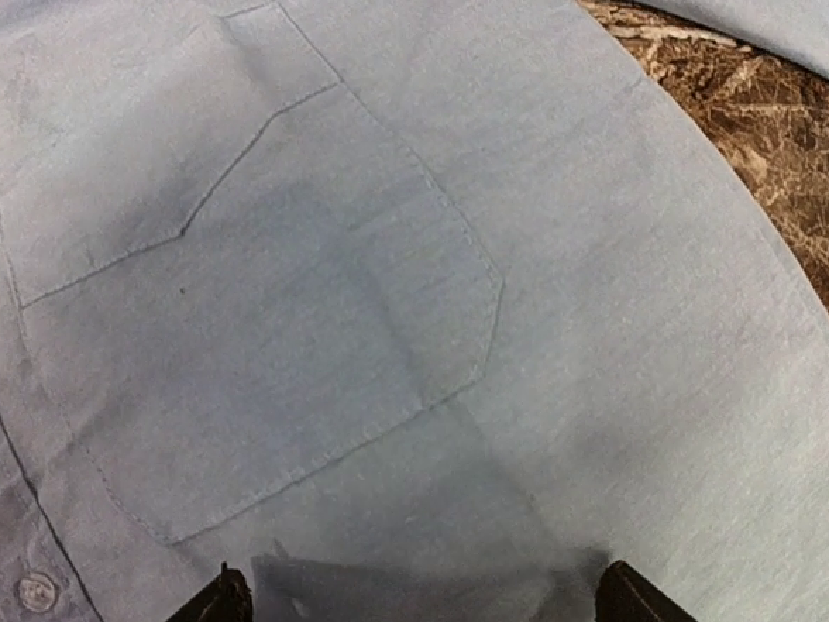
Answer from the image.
**Question:** Which way, left or right, should the button @ <37, 591> be pushed, as seen from the camera, to bring it to the middle of the picture?
1. right
2. left
**Answer:** 1

**Question:** If the image were mirrored left to right before planning, on which side, left or right, would the button @ <37, 591> appear?
1. left
2. right
**Answer:** 2

